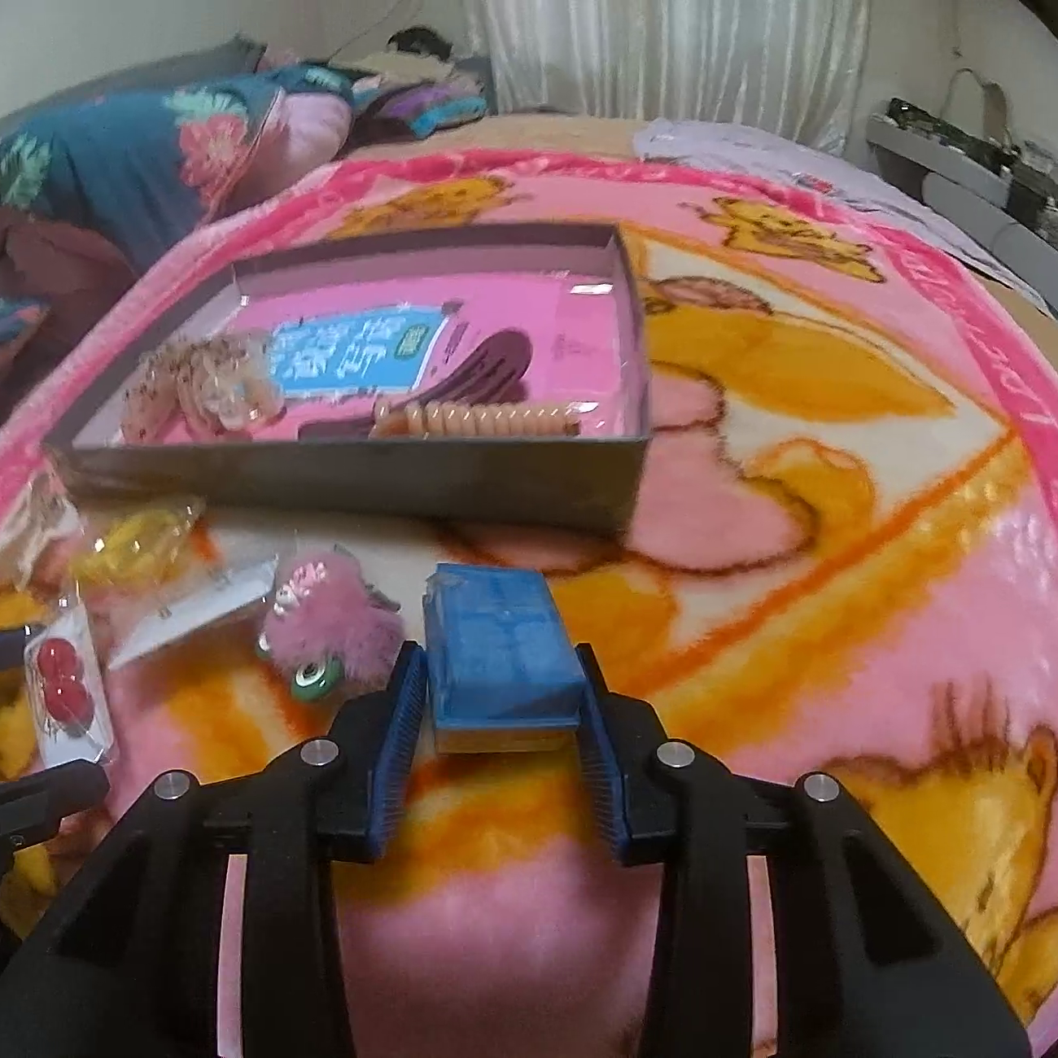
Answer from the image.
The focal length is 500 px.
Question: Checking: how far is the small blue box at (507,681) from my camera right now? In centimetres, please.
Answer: 10.0

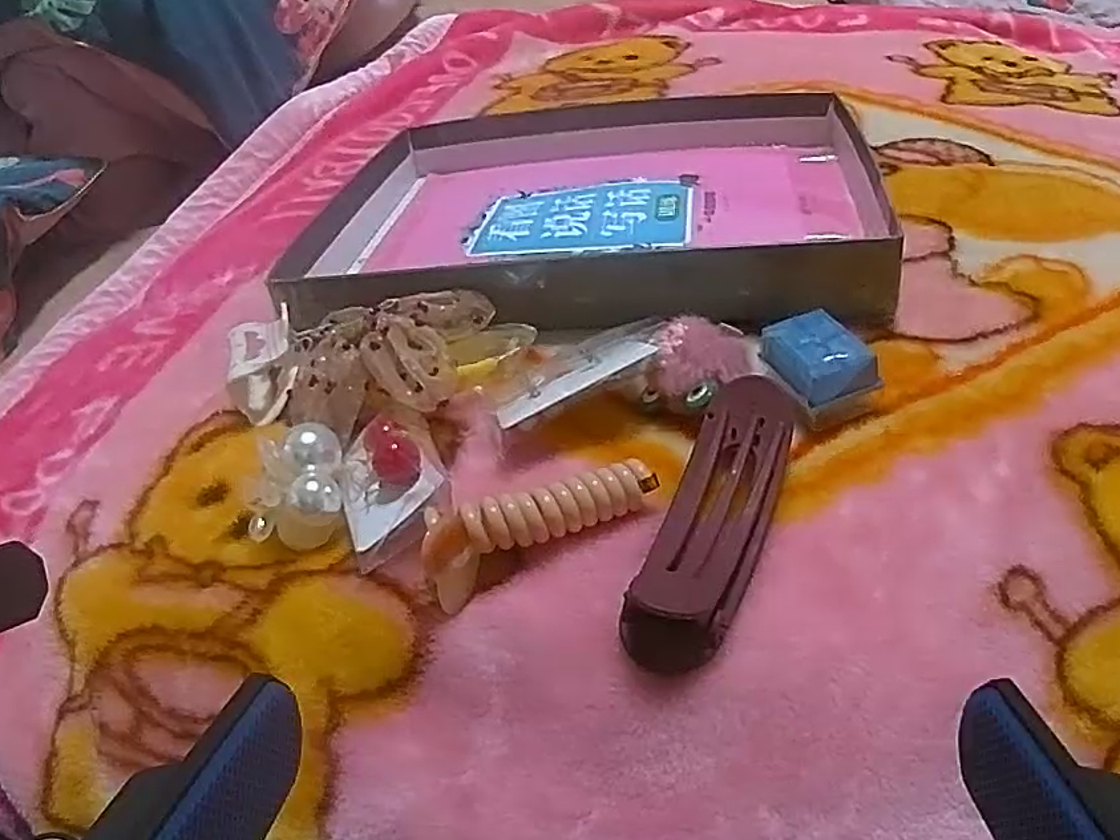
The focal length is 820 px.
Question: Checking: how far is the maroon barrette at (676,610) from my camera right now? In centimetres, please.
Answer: 22.4

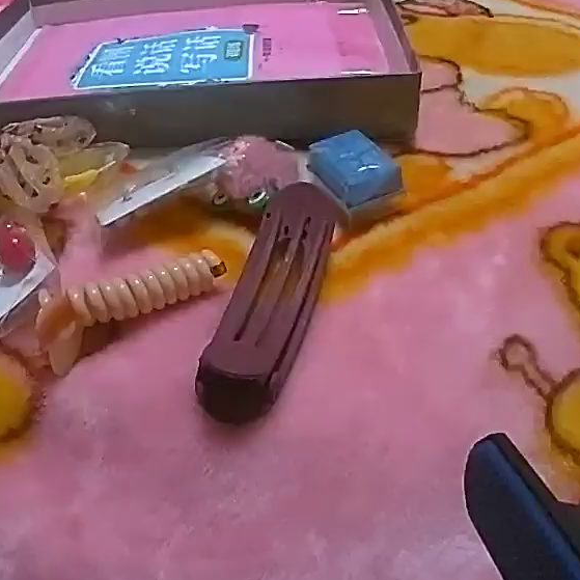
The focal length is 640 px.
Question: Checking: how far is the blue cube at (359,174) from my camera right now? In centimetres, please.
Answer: 28.4

